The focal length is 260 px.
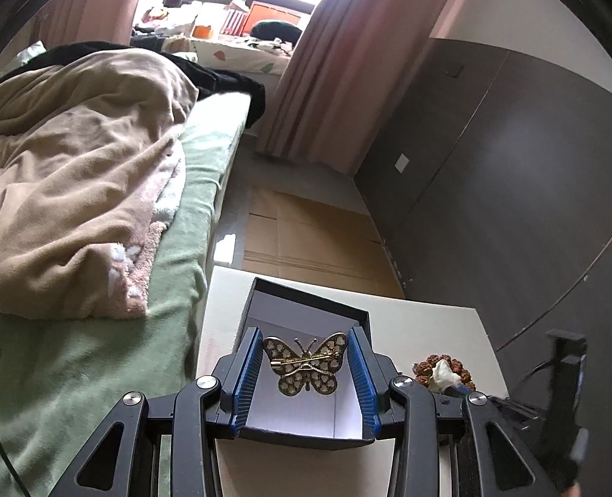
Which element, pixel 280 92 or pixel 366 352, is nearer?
pixel 366 352

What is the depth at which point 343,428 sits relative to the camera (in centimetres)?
16.7

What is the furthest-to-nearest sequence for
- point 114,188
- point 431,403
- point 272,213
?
1. point 272,213
2. point 114,188
3. point 431,403

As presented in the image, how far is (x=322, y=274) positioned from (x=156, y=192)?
0.746 meters

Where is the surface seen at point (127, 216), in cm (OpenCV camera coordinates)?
(-19.1, -3.8, 22.8)

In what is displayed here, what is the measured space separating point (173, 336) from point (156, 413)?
15.8cm

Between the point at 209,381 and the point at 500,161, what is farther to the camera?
the point at 500,161

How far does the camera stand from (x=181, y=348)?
0.199 metres

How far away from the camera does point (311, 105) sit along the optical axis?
127.7 centimetres

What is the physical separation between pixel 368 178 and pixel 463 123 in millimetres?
749

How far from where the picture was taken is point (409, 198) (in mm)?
1145

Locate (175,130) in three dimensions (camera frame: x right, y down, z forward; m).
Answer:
(-0.235, -0.220, 0.391)

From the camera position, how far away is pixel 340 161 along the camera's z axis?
1.564 m

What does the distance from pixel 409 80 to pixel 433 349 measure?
59.40 inches

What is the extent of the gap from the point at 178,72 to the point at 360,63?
111.2 cm

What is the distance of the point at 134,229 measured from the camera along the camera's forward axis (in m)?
0.227

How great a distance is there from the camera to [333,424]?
182 millimetres

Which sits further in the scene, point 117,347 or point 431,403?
point 117,347

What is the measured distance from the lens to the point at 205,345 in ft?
0.643

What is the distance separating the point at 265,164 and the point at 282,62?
2.086ft

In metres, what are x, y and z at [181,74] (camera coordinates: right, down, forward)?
(-0.271, -0.390, 0.424)

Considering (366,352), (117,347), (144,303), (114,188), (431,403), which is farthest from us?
(114,188)

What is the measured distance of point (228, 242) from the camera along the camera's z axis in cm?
90.9
